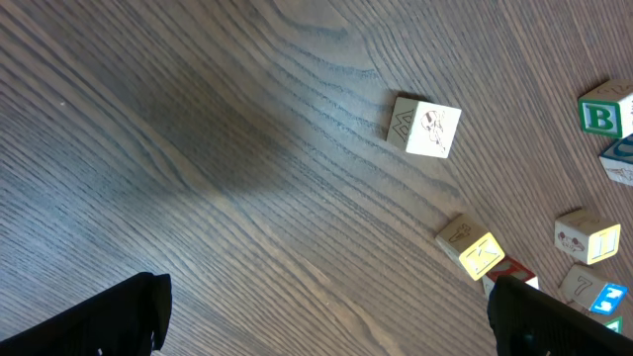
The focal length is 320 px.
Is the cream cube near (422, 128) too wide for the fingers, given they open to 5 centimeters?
nope
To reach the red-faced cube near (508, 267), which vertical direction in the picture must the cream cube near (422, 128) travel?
down
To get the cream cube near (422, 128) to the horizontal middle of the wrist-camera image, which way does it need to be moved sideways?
left
